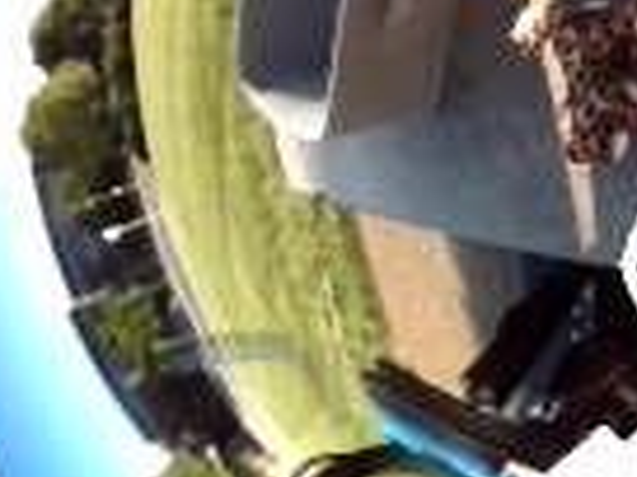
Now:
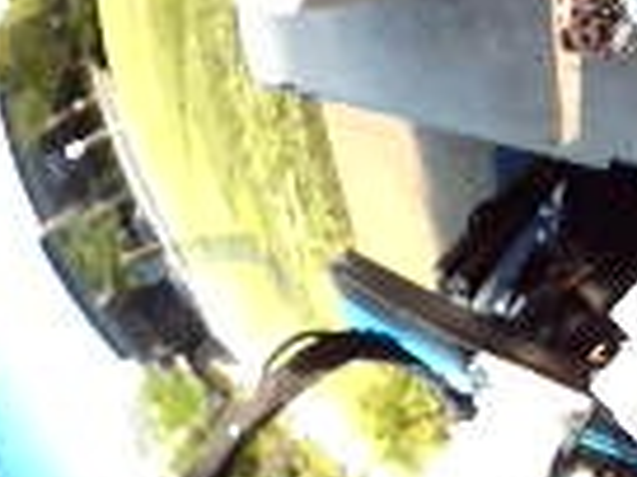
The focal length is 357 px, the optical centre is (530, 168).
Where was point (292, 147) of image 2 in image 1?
[329, 250]
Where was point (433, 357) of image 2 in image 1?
[467, 465]
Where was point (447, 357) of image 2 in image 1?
[480, 465]
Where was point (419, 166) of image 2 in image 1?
[452, 269]
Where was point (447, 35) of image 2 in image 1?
[464, 151]
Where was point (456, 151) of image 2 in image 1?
[488, 253]
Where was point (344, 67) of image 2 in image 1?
[374, 180]
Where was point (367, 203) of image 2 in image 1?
[404, 306]
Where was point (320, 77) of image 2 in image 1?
[352, 188]
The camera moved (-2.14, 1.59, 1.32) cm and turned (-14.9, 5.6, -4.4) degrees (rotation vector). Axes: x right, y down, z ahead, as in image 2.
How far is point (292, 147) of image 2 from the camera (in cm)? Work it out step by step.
Same point in image 1: (329, 250)
Lens distortion: too large to triangulate
Estimated depth ≈ 168.5 cm
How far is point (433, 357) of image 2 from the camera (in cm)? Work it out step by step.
Same point in image 1: (467, 465)
Lens distortion: too large to triangulate
Estimated depth ≈ 40.6 cm
